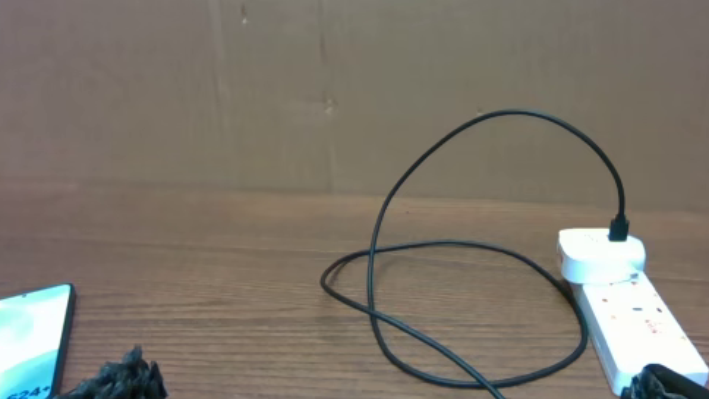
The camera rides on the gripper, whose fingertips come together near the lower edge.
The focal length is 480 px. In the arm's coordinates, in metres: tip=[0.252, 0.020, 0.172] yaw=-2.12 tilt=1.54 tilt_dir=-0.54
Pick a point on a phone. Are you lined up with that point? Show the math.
Phone: pixel (3, 370)
Spot straight below the gripper: below the picture
Offset right in the picture ≈ -0.292 m
Offset up in the picture ≈ 0.181 m
Picture right, in the arm's axes = (cos(yaw), sin(yaw)) = (cos(-2.12), sin(-2.12)) = (-0.522, -0.853)
Picture up, in the arm's axes = (-sin(yaw), cos(yaw)) = (0.853, -0.522)
Move = offset right × picture right + offset up × picture up = -0.292 × (-0.522, -0.853) + 0.181 × (0.853, -0.522) = (0.307, 0.155) m
Target = tip + move = (0.252, 0.020) + (0.307, 0.155) = (0.559, 0.175) m
Distance to move = √(0.307² + 0.155²) = 0.344 m
Lined up (within 0.02 m)? 0.344 ≥ 0.02, so no
